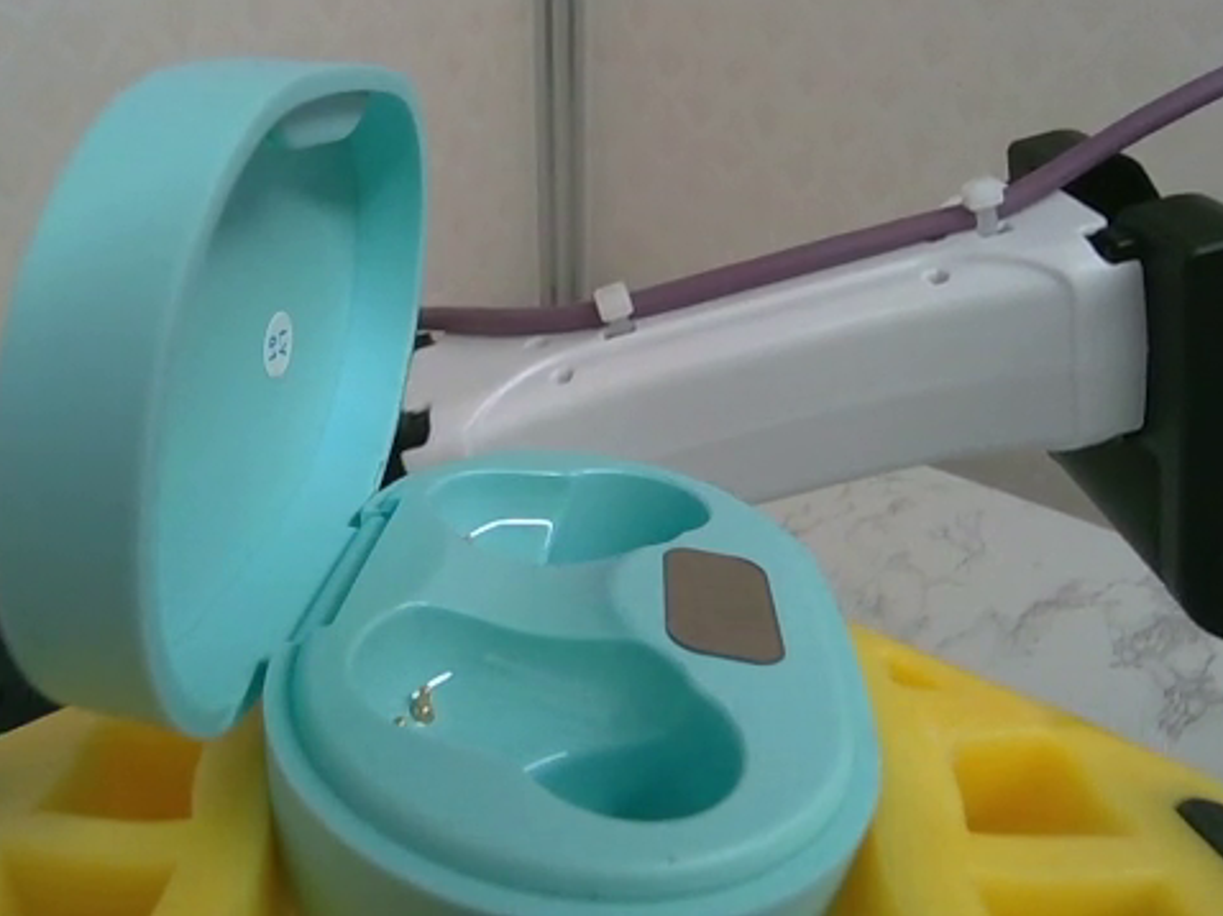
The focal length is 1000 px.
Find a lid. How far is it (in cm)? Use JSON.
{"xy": [208, 333], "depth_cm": 6.8}
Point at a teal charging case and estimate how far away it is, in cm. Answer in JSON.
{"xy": [556, 684], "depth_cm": 6.7}
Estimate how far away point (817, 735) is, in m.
0.059
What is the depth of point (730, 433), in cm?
24.8
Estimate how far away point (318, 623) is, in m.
0.068
